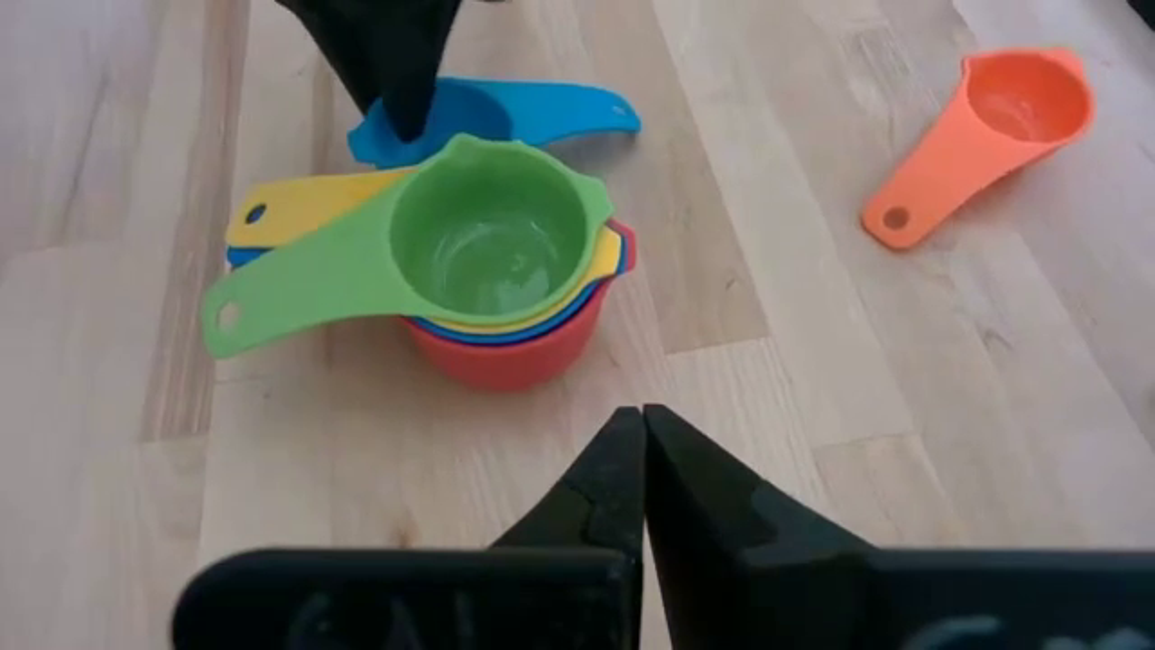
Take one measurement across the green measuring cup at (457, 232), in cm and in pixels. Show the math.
True size ≈ 11.8 cm
Edges: (263, 255), (610, 214)
Apparent size = sqrt((610 - 263)^2 + (255 - 214)^2) = 349 px
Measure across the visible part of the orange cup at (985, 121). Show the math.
True size ≈ 12.5 cm
Edges: (872, 196), (1078, 60)
Apparent size = sqrt((1078 - 872)^2 + (196 - 60)^2) = 247 px
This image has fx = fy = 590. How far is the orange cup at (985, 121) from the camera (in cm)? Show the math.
Distance = focal length * true size / apparent size = 590 * 12.5 / 247 = 29.9 cm
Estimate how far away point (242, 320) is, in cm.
18.9
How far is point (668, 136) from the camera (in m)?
0.302
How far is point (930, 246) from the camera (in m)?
0.276
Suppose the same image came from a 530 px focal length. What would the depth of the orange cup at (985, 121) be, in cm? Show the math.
Distance = focal length * true size / apparent size = 530 * 12.5 / 247 = 26.8 cm
